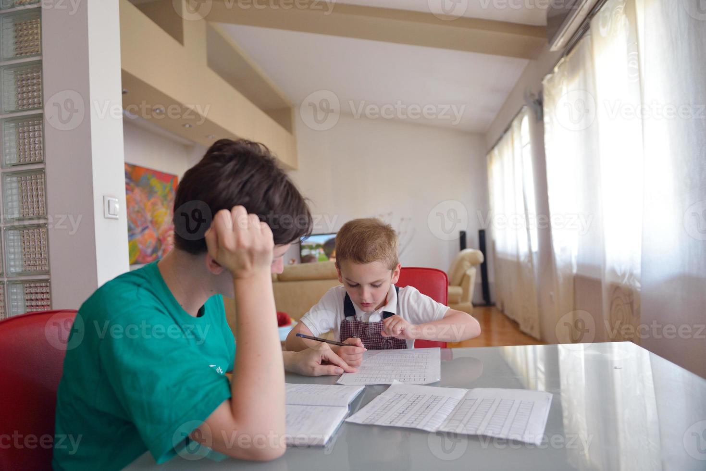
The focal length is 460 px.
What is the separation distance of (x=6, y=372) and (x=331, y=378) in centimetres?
65

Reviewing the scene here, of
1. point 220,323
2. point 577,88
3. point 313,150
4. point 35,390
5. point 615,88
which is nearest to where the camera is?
point 35,390

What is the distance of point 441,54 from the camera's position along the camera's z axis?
4508 millimetres

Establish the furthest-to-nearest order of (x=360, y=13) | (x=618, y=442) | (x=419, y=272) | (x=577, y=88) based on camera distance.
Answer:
(x=360, y=13)
(x=577, y=88)
(x=419, y=272)
(x=618, y=442)

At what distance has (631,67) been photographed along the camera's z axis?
2.27m

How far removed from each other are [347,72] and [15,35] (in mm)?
4143

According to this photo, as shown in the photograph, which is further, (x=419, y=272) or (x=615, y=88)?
(x=615, y=88)

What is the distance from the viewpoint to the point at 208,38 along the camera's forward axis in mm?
5055

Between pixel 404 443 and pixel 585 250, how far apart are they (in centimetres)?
296

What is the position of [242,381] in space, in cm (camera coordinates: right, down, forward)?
(-17, 22, 69)

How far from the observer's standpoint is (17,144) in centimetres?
194

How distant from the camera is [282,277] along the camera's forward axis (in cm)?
382

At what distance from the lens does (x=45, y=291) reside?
1.95m

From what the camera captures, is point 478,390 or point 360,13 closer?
point 478,390

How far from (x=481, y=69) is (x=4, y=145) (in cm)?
422

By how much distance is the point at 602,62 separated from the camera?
8.96ft

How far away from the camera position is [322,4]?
3.92 metres

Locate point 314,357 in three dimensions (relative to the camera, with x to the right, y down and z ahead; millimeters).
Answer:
(-97, 308, 1155)

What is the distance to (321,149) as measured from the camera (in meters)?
7.70

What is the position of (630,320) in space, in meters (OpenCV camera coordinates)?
(1.48, 0.45, 2.43)

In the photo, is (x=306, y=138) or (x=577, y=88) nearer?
(x=577, y=88)

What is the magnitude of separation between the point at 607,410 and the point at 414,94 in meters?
5.53

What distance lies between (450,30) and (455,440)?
376 cm
